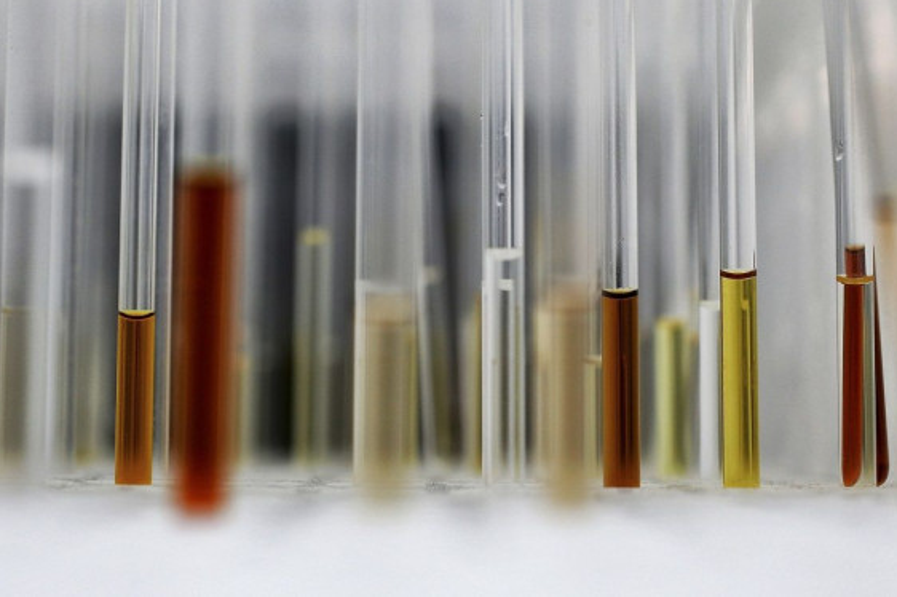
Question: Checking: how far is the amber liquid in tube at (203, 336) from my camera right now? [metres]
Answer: 0.268 metres

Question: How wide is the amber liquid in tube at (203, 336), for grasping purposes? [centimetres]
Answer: 1.2 centimetres

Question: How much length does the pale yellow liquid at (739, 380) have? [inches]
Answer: 1.7 inches

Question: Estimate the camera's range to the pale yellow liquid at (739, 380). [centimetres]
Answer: 27.1 centimetres

